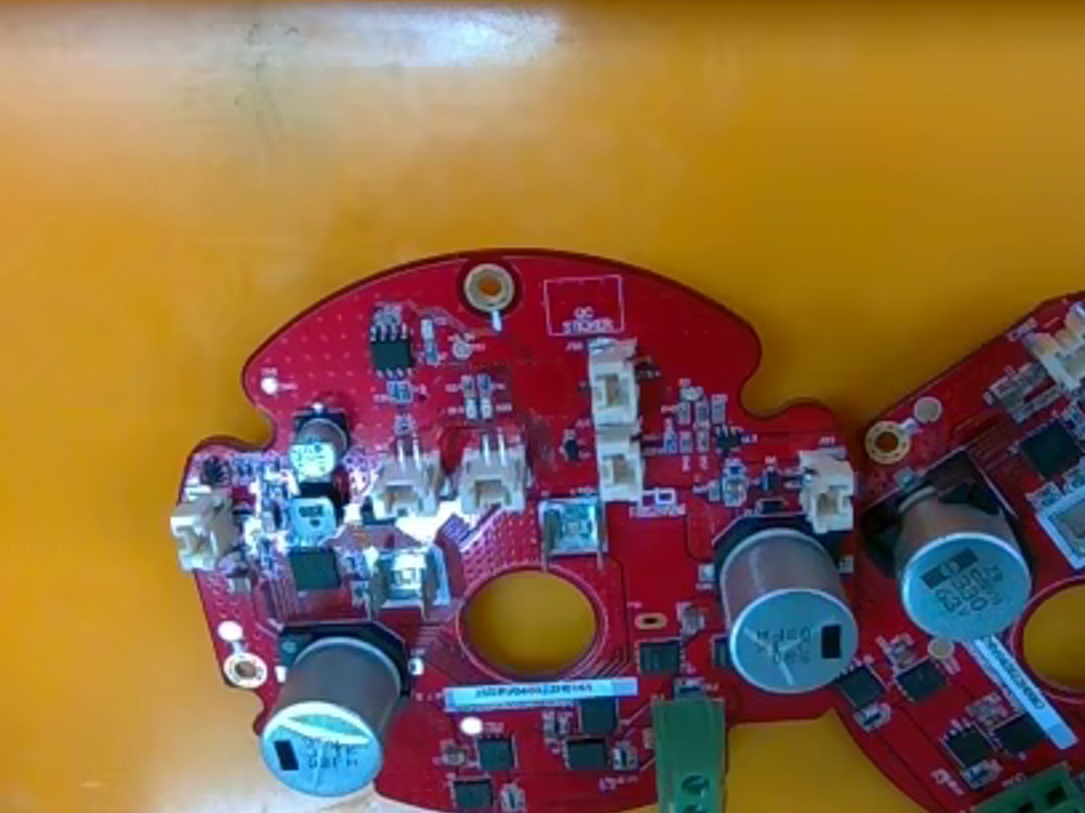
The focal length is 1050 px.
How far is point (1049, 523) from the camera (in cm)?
14.2
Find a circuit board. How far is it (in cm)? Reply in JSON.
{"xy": [406, 446], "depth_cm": 13.5}
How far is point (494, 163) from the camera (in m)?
0.14
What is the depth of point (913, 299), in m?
0.14
